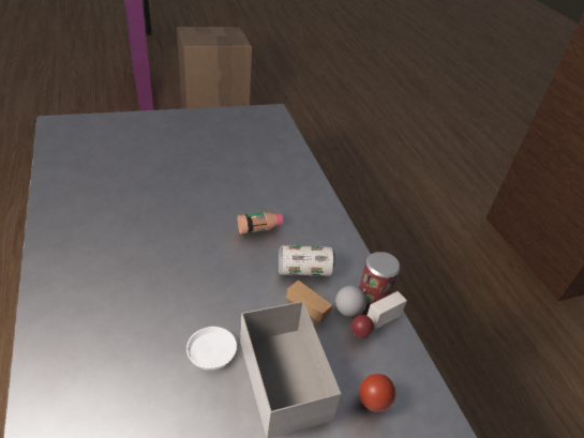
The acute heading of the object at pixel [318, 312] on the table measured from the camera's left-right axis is 42°.
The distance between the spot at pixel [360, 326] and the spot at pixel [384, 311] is 6.1 cm.
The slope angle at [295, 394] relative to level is 0°.
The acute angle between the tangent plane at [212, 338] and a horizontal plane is 2°.
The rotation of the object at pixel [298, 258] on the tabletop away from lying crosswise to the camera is 2°.
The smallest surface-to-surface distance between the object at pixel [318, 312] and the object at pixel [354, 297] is 0.9 cm.
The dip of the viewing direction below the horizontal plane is 41°.
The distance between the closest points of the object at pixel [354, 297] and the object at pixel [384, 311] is 0.9 cm.
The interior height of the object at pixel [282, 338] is 9.3 cm.
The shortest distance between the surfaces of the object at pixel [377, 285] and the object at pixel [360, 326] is 4.9 cm.
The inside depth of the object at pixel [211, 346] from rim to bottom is 1.3 cm.
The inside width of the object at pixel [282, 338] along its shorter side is 11.8 cm.
